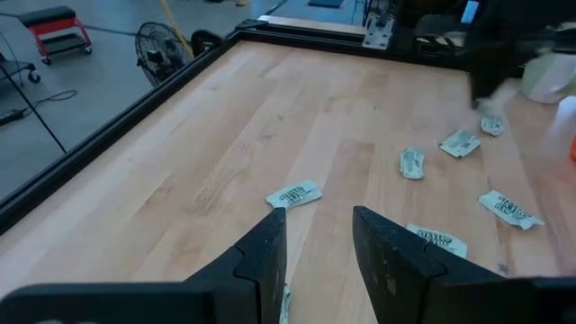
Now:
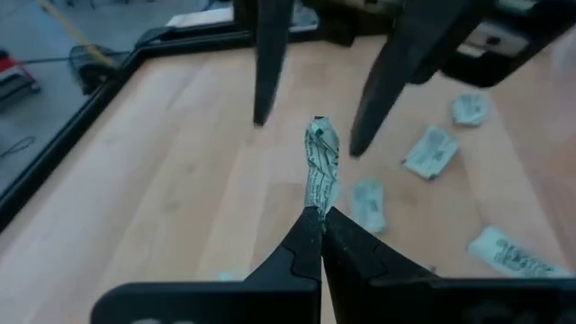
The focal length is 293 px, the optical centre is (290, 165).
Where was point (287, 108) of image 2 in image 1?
[356, 96]
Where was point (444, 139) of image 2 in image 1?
[471, 137]
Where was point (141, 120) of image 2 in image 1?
[239, 80]
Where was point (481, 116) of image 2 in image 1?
[499, 130]
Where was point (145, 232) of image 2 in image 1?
[247, 148]
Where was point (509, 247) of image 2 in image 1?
[506, 200]
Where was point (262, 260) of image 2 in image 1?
[335, 178]
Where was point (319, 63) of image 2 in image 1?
[382, 73]
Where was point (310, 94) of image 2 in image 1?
[374, 91]
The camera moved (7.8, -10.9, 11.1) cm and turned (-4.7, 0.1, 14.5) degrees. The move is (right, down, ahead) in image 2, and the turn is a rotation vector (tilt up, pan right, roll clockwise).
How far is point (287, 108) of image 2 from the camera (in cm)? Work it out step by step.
In image 1: (356, 96)
Lens distortion: small
With the camera's turn undone = (356, 96) rotated by (4.7, -0.1, -14.5) degrees = (334, 56)
Disparity in y = 56 − 108 = -52 px
Pixels from centre = 56 − 165 = -109 px
Depth = (focal length × move down − pixels from centre × move ahead) ÷ disparity = (293 × (-10.9) − (-109) × 11.1) ÷ (-52) = (-3193.7 − (-1209.9)) ÷ (-52) = -1983.8 ÷ (-52) = 38.1 cm
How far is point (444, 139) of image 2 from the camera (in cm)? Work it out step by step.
In image 1: (471, 137)
Lens distortion: small
With the camera's turn undone = (471, 137) rotated by (4.7, -0.1, -14.5) degrees = (457, 67)
Disparity in y = 67 − 139 = -72 px
Pixels from centre = 67 − 165 = -98 px
Depth = (focal length × move down − pixels from centre × move ahead) ÷ disparity = (293 × (-10.9) − (-98) × 11.1) ÷ (-72) = (-3193.7 − (-1087.8)) ÷ (-72) = -2105.9 ÷ (-72) = 29.2 cm
